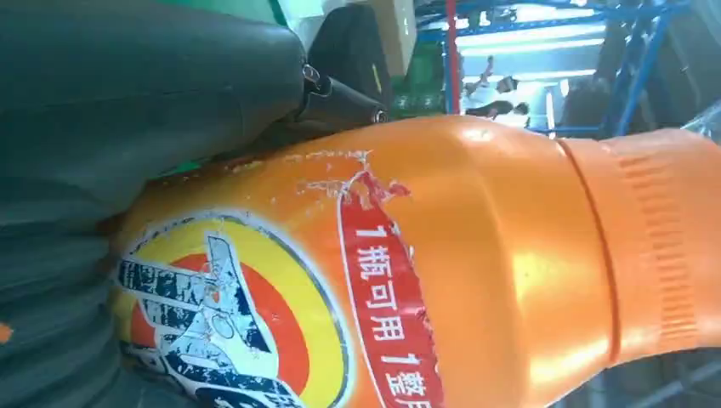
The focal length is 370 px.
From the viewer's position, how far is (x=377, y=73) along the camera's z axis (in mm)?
769

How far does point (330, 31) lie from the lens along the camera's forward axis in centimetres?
67.2

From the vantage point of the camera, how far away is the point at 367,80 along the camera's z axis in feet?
2.35

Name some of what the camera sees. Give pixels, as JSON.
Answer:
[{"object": "bottle", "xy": [476, 281]}]

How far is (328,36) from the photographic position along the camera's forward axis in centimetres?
66.9
